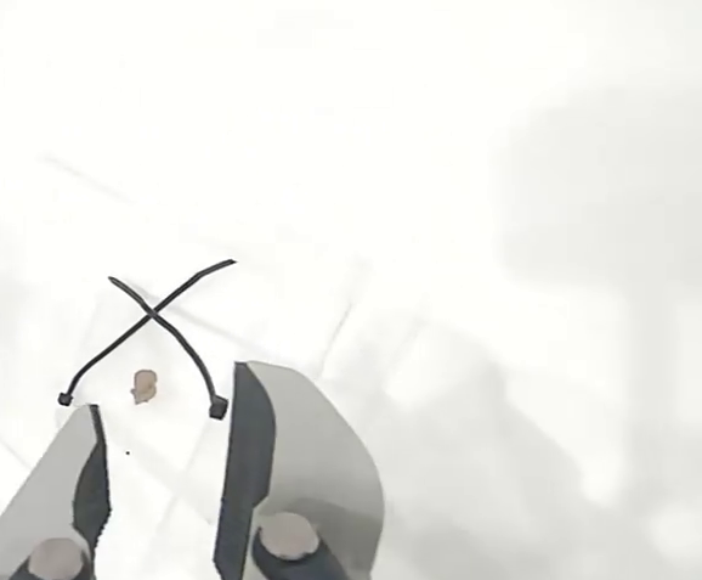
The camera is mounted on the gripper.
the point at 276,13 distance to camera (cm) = 19
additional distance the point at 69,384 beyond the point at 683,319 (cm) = 7
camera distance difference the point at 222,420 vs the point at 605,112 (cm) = 3
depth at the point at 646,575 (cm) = 14
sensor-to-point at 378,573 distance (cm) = 16
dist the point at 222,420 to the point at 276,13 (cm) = 13
